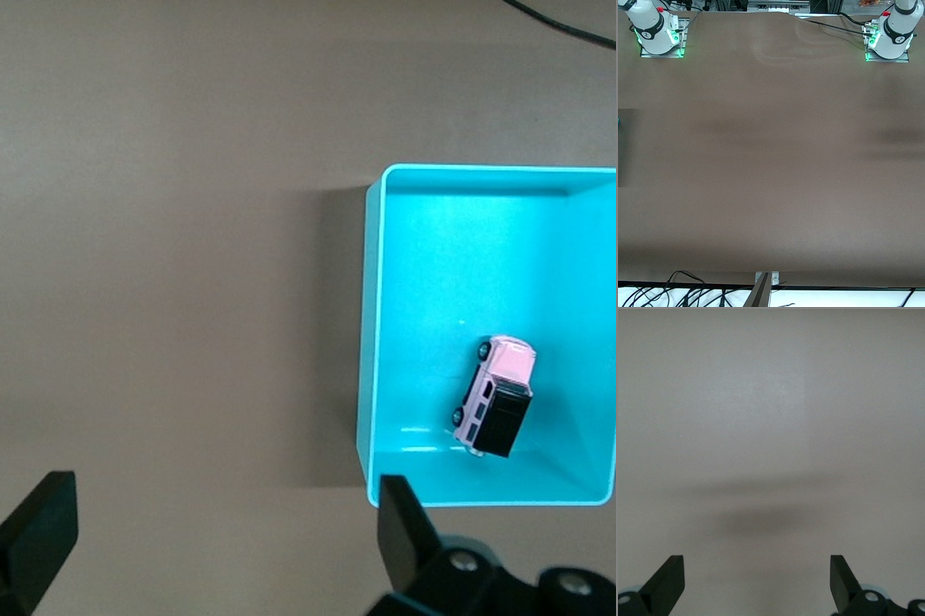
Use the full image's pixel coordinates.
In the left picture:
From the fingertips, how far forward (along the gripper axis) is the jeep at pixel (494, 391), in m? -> The jeep at pixel (494, 391): 0.358 m.
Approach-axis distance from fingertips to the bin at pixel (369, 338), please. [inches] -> 13.3 in.
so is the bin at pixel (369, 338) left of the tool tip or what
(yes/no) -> No
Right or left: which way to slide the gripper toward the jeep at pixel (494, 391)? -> Right!
